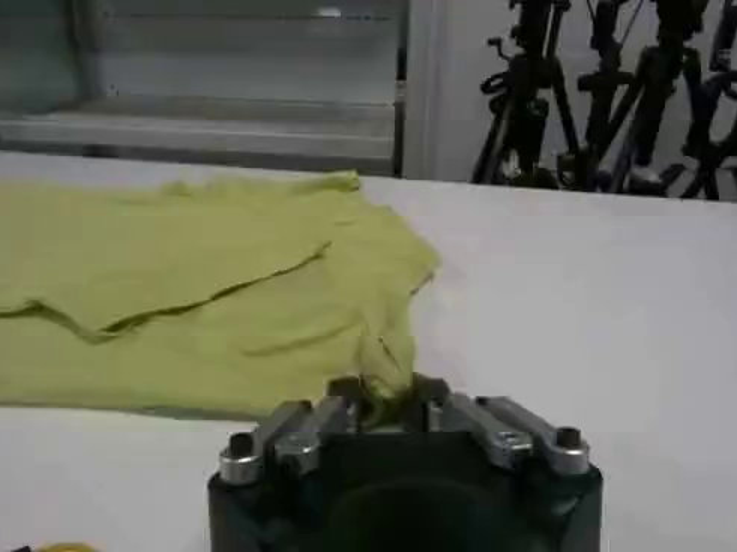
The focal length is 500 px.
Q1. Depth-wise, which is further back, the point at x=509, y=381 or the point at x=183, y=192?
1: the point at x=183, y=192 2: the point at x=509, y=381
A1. 1

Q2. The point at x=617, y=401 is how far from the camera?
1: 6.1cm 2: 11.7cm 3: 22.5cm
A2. 3

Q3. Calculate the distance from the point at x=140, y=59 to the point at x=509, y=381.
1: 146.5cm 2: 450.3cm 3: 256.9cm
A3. 1

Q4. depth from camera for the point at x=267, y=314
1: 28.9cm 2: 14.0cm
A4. 1

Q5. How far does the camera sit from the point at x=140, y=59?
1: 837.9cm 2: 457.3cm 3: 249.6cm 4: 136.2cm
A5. 4

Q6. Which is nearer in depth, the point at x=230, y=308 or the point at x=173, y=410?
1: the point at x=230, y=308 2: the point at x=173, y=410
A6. 2

